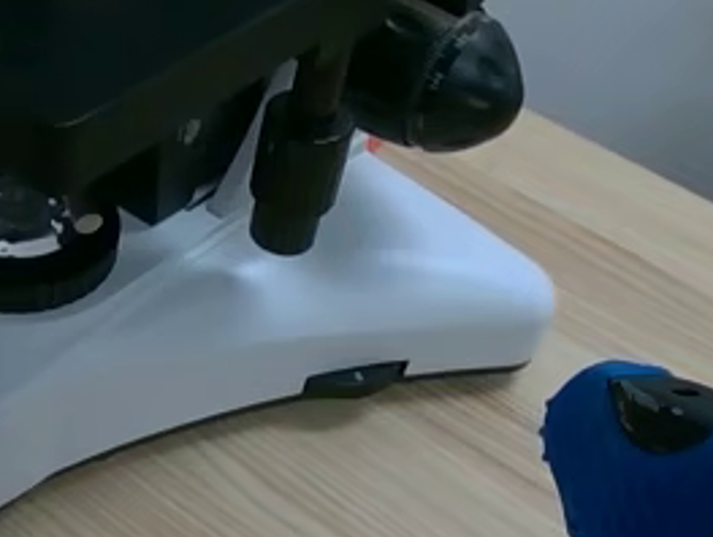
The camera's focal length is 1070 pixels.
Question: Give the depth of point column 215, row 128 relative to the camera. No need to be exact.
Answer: 344 mm

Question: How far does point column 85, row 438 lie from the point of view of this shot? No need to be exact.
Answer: 336 mm

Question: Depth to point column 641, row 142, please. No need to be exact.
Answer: 1531 mm

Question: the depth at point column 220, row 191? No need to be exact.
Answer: 368 mm

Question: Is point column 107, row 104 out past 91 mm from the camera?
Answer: Yes

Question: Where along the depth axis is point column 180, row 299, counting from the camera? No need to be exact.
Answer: 346 mm

